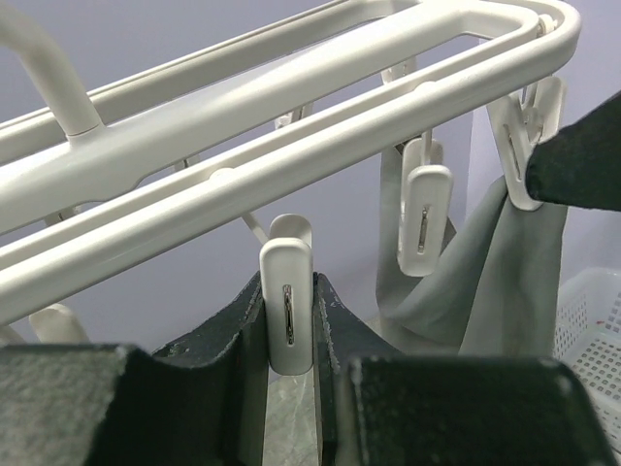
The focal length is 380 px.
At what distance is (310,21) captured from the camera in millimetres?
197

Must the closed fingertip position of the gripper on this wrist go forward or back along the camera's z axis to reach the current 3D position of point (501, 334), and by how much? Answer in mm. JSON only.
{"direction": "forward", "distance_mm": 31}

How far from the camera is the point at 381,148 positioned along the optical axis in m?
0.115

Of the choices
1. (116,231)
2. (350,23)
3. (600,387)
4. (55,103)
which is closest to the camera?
(116,231)

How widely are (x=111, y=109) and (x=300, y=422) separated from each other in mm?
500

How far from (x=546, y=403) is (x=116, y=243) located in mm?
90

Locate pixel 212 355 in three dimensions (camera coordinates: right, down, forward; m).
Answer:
(-0.018, 0.022, 0.071)

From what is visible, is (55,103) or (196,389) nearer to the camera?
(196,389)

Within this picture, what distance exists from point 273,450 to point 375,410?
557 millimetres

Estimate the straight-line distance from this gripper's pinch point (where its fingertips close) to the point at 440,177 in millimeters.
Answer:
71

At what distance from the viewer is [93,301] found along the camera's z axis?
1.410 ft

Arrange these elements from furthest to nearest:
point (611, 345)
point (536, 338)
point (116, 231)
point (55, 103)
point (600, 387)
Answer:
point (611, 345), point (600, 387), point (536, 338), point (55, 103), point (116, 231)

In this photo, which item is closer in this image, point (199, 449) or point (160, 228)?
point (199, 449)

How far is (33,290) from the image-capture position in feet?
0.281

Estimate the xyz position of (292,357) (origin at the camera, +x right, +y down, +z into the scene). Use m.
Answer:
(-0.005, 0.038, 0.118)

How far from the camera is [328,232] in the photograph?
1.964 ft

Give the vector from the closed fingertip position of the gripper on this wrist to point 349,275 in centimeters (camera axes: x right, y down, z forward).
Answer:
(7.6, 5.1, 50.7)

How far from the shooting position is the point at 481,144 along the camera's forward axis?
697 mm

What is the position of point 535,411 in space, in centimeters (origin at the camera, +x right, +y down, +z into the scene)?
(1.9, 1.4, 3.1)

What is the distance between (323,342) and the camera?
0.084 metres

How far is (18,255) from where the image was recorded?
3.48 inches

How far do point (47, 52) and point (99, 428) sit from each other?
0.122m

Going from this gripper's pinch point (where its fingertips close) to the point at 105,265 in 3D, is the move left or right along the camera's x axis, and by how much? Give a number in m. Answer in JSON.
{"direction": "left", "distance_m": 0.043}

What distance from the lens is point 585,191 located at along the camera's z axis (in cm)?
9.8

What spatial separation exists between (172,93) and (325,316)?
13.8cm

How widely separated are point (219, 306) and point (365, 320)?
1.013 ft
